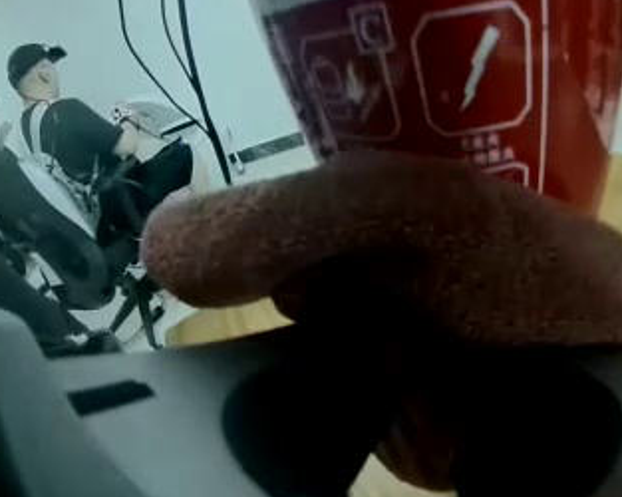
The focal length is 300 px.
What depth would a depth sensor at the camera report for the point at 249,167? Answer in a sentence.
The distance from the camera to the point at 249,167 comes out to 2.44 meters.
Can you tell how far the point at 257,173 is from the camera? Answer in a sentence.
The range from the camera to the point at 257,173 is 2.34 meters.
Order the point at 203,173 and the point at 279,138 by distance to the camera: which is closest? Answer in a sentence.
In this photo, of the point at 203,173 and the point at 279,138, the one closer to the camera is the point at 203,173.
Where along the depth axis is the point at 275,164, counting from the camera? Answer in a sentence.
Seen from the camera, the point at 275,164 lies at a depth of 2.34 meters.
Give me the range from the camera to the point at 303,164. Answer in a sentence.
Looking through the camera, the point at 303,164 is about 2.19 meters away.
depth from camera for the point at 225,50
Answer in a sentence.
Looking through the camera, the point at 225,50 is about 1.85 meters away.
what's the real distance the point at 275,164 to the point at 279,138
Answer in a sentence.
Going straight from the point at 275,164 to the point at 279,138 covers 0.21 meters.
The point at 225,50 is how far from the point at 303,164? Answer in a sentence.
The vector from the point at 303,164 to the point at 225,50 has a length of 0.97 meters.
